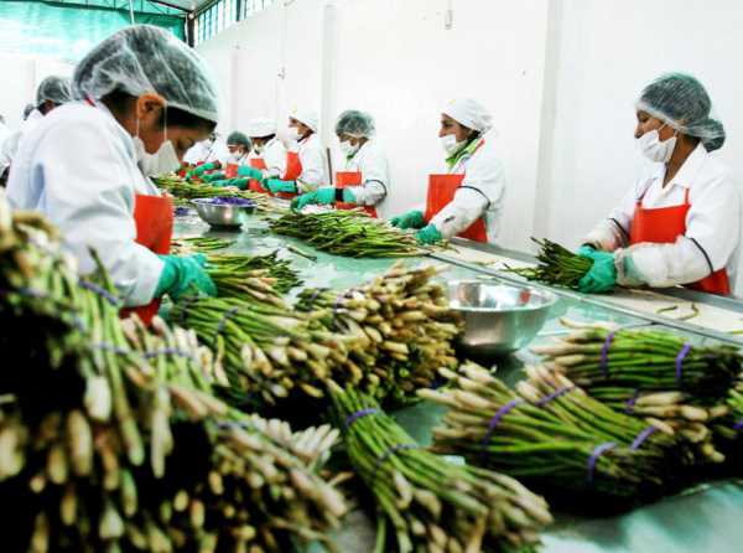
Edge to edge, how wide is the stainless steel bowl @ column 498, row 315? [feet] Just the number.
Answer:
0.6
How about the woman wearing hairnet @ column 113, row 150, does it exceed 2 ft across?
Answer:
No.
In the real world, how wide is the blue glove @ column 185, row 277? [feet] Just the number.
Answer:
0.3
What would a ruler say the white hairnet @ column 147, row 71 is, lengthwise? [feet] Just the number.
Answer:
1.0
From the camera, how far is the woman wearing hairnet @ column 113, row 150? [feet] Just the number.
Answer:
6.1
